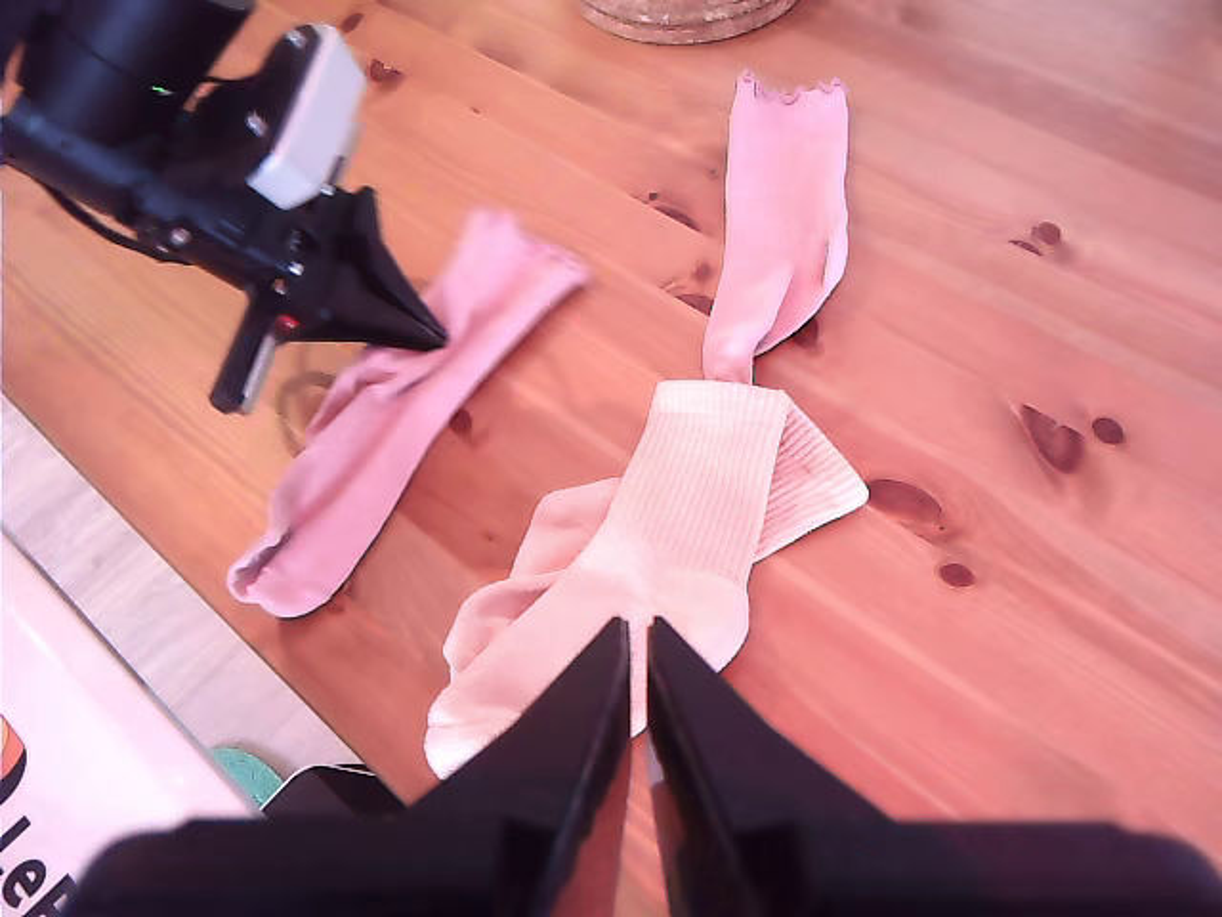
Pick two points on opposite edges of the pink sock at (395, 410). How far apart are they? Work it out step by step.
Real span: about 24.0 cm
Endpoints: (243, 600), (532, 242)
Span in the image = sqrt((532 - 243)^2 + (600 - 242)^2) = 460 px
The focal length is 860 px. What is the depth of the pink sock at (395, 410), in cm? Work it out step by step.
Distance = focal length * real span / span in the image = 860 * 24.0 / 460 = 44.9 cm
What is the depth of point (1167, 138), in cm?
50.9
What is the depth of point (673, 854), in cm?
10.2
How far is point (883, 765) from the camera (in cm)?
33.9
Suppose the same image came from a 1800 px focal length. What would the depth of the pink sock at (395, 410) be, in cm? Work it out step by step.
Distance = focal length * real span / span in the image = 1800 * 24.0 / 460 = 93.9 cm
